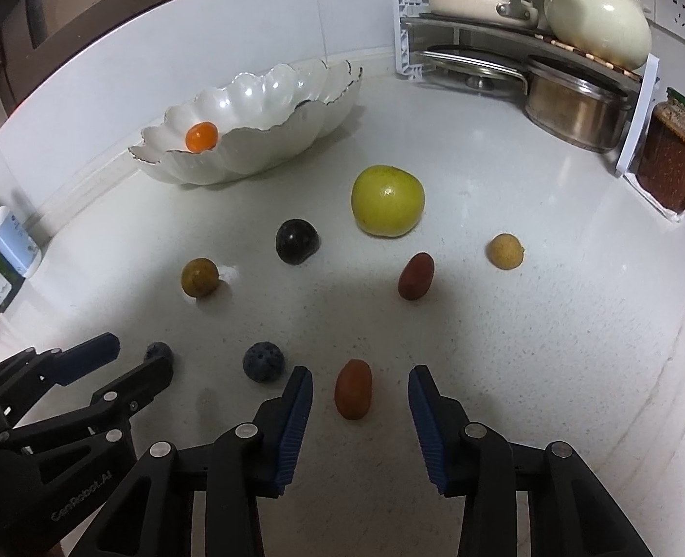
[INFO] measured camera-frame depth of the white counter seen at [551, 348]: 13.8 cm.
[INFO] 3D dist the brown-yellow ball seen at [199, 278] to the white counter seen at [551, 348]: 22.4 cm.
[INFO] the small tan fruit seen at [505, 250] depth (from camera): 16.6 cm.
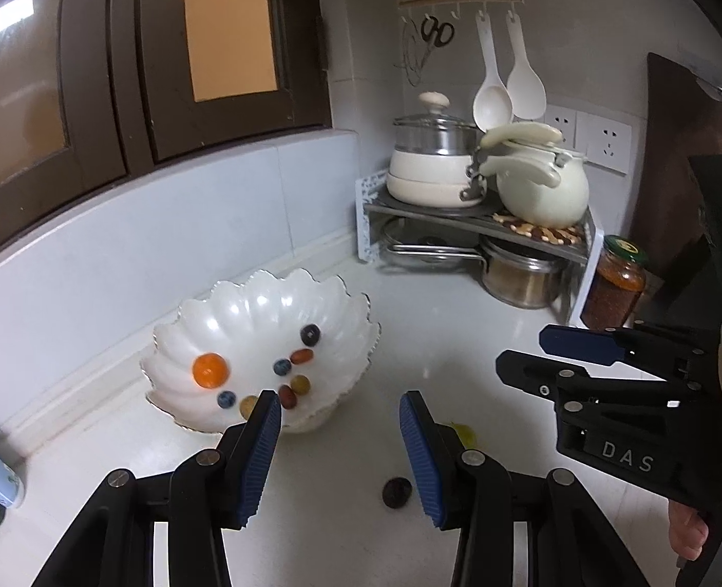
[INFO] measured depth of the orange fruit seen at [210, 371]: 33.7 cm.
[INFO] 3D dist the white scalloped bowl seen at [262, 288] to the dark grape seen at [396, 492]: 33.9 cm.
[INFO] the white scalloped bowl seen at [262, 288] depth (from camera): 45.6 cm.
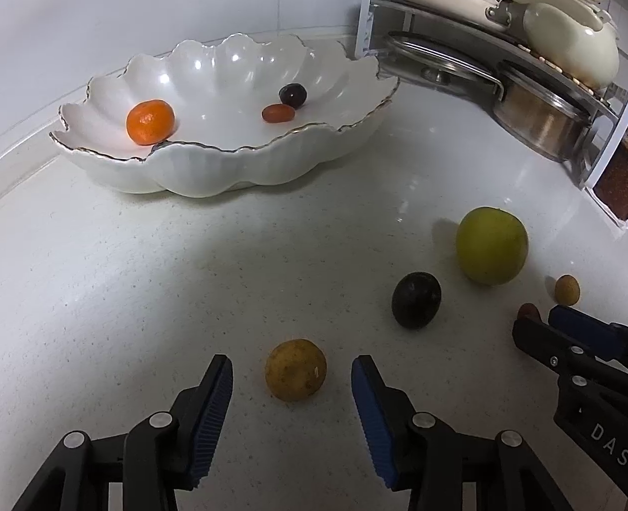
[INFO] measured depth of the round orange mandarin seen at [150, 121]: 22.0 cm.
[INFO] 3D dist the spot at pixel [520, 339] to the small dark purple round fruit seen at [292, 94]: 27.6 cm.
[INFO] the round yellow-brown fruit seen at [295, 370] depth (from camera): 11.9 cm.
